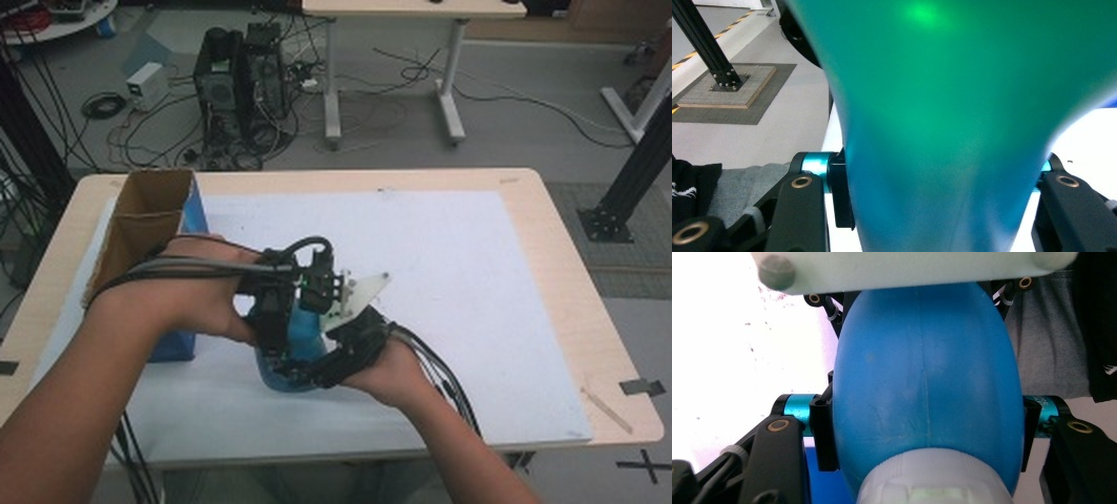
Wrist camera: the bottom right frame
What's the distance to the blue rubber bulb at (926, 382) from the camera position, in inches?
around 2.7 inches
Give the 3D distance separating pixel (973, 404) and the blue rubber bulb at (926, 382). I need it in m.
around 0.016 meters
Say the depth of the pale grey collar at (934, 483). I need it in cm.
around 5.5 centimeters
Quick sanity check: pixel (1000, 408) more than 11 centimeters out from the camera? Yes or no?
no
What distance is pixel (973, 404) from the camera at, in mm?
around 69 millimeters
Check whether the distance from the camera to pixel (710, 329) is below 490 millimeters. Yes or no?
yes
